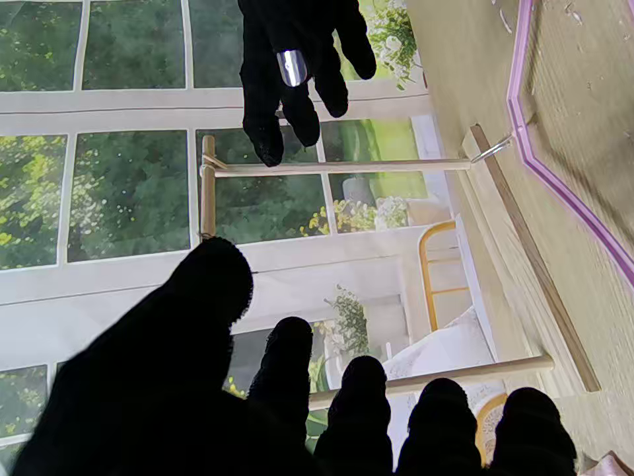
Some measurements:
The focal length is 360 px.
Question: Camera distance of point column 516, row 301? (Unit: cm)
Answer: 37.3 cm

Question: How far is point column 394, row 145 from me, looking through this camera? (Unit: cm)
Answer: 67.6 cm

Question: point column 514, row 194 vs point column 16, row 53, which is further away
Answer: Point column 16, row 53

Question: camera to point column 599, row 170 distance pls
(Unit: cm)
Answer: 26.6 cm

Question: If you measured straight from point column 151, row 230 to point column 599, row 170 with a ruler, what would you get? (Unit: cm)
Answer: 57.3 cm

